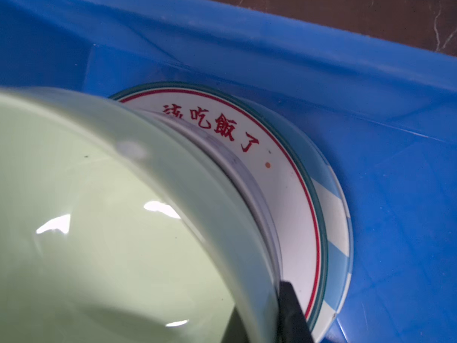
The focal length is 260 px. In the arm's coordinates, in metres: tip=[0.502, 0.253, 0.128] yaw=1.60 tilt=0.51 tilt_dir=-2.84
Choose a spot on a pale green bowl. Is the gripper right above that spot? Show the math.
Pale green bowl: pixel (89, 256)
Where the gripper would land: (278, 236)
Offset right in the image ≈ -0.087 m
Offset up in the image ≈ 0.003 m
Image right, in the arm's axes = (cos(yaw), sin(yaw)) = (cos(1.60), sin(1.60)) = (-0.029, 1.000)
Image up, in the arm's axes = (-sin(yaw), cos(yaw)) = (-1.000, -0.029)
Move = offset right * image right + offset up * image up = -0.087 * (-0.029, 1.000) + 0.003 * (-1.000, -0.029) = (0.000, -0.087) m
Goal = tip + move = (0.502, 0.253) + (0.000, -0.087) = (0.502, 0.166) m
Distance to move = sqrt(0.000^2 + (-0.087)^2) = 0.087 m
Lined up (within 0.02 m)? 0.087 >= 0.02, so no
